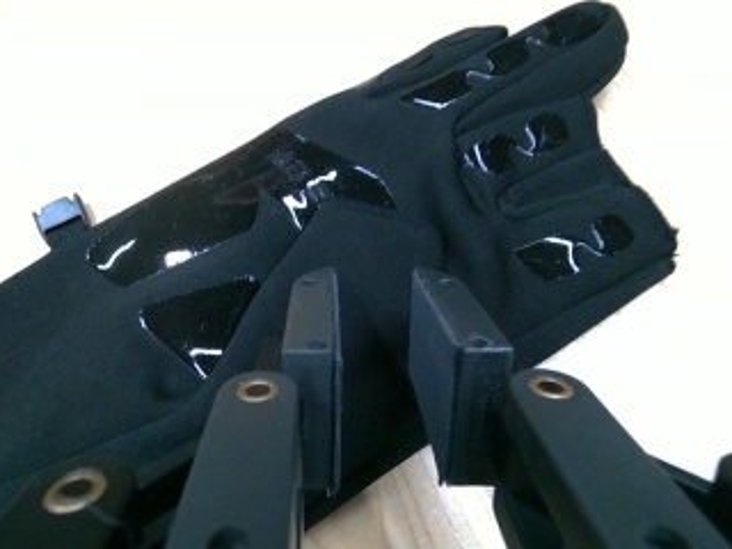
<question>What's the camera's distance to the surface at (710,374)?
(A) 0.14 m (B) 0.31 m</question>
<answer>(A) 0.14 m</answer>
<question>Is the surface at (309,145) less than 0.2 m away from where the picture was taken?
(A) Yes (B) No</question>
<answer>(A) Yes</answer>
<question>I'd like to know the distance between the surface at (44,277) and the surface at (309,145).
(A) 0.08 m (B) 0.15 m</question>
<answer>(A) 0.08 m</answer>
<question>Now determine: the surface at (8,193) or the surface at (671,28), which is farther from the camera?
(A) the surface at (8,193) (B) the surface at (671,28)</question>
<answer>(B) the surface at (671,28)</answer>
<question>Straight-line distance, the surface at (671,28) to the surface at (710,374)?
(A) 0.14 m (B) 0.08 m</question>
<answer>(A) 0.14 m</answer>
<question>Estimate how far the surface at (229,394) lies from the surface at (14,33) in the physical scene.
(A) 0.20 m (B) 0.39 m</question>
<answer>(A) 0.20 m</answer>
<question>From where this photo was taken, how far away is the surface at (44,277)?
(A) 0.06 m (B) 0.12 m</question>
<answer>(B) 0.12 m</answer>
